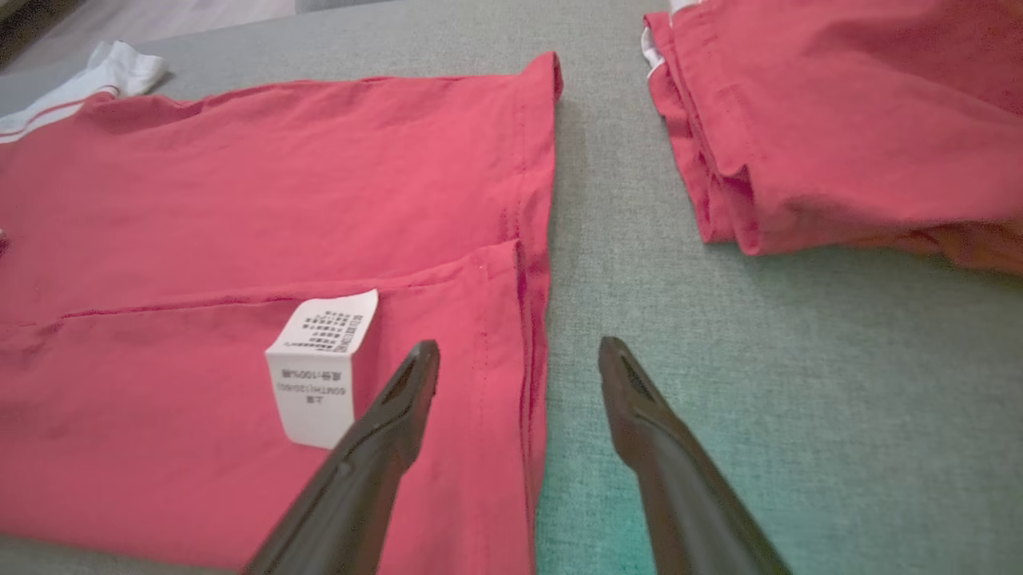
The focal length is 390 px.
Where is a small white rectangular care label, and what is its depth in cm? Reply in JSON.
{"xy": [320, 363], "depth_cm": 11.4}
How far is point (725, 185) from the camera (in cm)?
13.8
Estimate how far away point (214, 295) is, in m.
0.154
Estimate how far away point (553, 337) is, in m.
0.138
